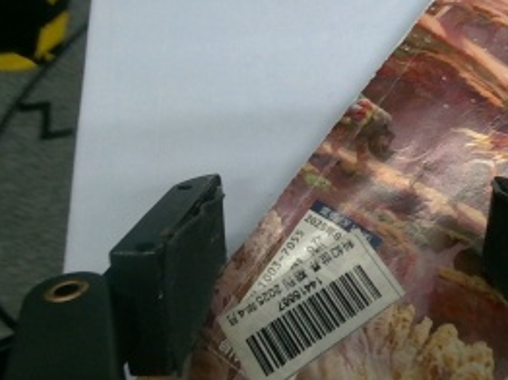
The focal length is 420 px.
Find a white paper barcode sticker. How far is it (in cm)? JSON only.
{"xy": [311, 305], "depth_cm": 10.2}
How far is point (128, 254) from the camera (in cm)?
6.4
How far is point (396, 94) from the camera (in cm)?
12.7
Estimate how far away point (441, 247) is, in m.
0.109
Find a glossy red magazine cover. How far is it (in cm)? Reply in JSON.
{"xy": [503, 142], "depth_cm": 12.2}
